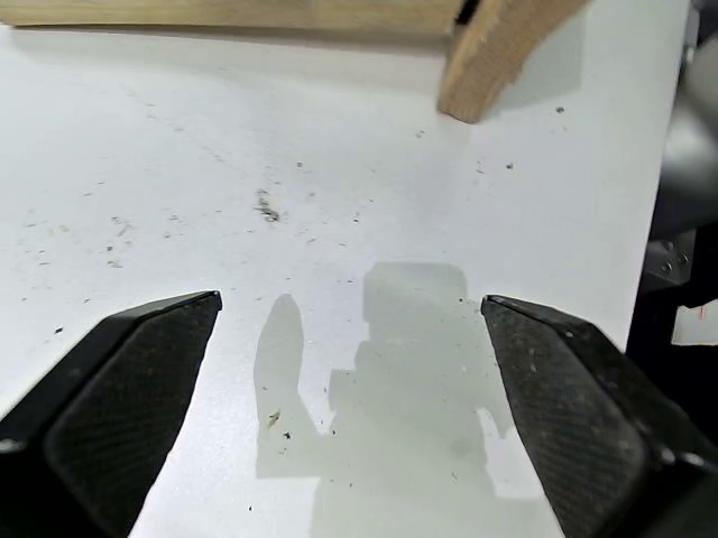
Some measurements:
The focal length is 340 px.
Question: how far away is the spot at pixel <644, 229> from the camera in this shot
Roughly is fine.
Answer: Its depth is about 7 inches.

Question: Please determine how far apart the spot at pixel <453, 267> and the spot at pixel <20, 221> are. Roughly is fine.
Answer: Around 8 inches, point to point.

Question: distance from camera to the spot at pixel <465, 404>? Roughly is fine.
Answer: It's 6 inches away.

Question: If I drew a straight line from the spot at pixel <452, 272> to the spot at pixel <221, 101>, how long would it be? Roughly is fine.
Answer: Approximately 6 inches.

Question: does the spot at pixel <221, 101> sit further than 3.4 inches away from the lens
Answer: yes

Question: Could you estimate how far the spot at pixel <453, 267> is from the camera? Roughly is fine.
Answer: The depth is 6 inches.

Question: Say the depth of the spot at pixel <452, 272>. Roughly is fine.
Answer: Roughly 6 inches from the viewpoint.

